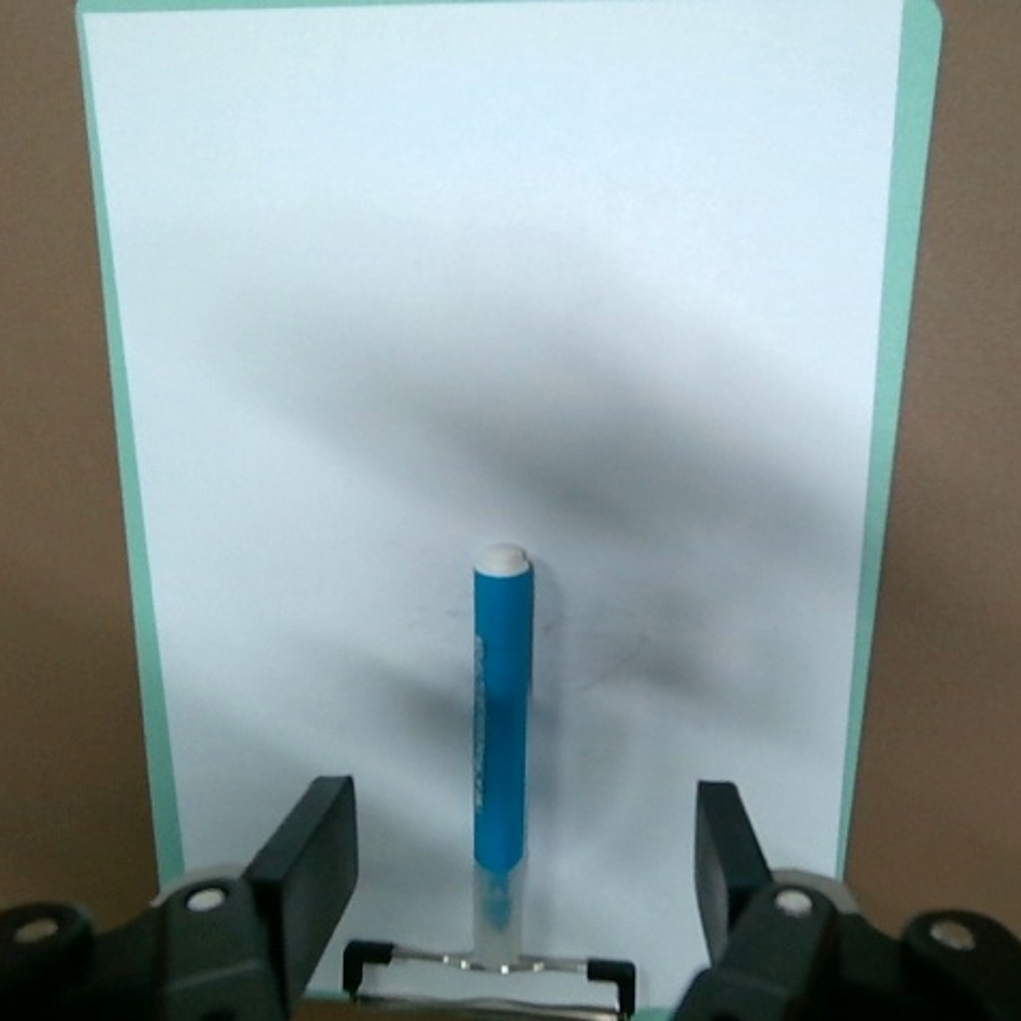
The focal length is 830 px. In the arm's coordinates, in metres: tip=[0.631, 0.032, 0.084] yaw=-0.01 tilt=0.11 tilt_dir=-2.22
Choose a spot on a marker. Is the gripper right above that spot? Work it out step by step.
Marker: at (500, 721)
Spot straight below the gripper: (565, 661)
Gap right in the picture ~ -0.018 m
Gap up in the picture ~ -0.014 m
Picture right, in the arm's axes = (cos(yaw), sin(yaw)) = (cos(-0.01), sin(-0.01)) = (1.000, -0.010)
Picture up, in the arm's axes = (-sin(yaw), cos(yaw)) = (0.010, 1.000)
Move = gap right * picture right + gap up * picture up = -0.018 * (1.000, -0.010) + (-0.014) * (0.010, 1.000) = (-0.018, -0.014) m
Target = tip + move = (0.631, 0.032) + (-0.018, -0.014) = (0.613, 0.018) m
Length of the move = sqrt((-0.018)**2 + (-0.014)**2) = 0.023 m
Lined up (within 0.02 m)? 0.023 >= 0.02, so no
